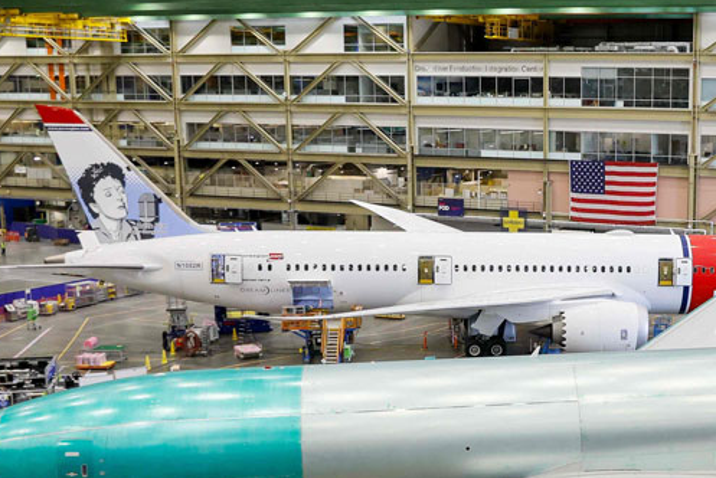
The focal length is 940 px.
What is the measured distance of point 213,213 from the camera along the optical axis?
74673mm

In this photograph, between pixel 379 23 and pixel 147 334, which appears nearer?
pixel 147 334

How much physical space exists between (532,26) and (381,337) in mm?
38803

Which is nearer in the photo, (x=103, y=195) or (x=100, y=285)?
(x=103, y=195)

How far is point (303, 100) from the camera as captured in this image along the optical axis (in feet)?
216

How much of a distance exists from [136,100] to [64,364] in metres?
38.4

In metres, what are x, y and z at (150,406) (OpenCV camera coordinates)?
(-4.12, 3.37, 19.52)

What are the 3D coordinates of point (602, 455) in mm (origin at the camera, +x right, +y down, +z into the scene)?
(4898, 4348, 18490)

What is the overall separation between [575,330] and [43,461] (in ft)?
61.5

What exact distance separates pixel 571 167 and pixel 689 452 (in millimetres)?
38452

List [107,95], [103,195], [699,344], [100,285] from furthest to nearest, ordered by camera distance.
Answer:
[107,95] > [100,285] > [103,195] > [699,344]

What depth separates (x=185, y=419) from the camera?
19236mm

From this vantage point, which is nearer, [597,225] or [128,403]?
[128,403]

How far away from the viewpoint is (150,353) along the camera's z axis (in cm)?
3908

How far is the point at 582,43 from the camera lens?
7155 centimetres

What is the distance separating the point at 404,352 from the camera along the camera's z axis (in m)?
38.1

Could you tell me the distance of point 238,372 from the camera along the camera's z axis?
21.0 metres

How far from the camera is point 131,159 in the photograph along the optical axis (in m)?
72.4

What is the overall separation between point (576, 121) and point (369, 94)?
14.4 metres

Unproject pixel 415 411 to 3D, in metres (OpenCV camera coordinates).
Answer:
(1.17, 3.46, 18.93)

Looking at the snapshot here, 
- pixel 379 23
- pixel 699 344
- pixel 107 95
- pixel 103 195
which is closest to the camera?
pixel 699 344

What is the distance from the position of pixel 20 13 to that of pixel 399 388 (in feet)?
149

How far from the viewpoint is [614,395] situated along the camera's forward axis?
18.8 m
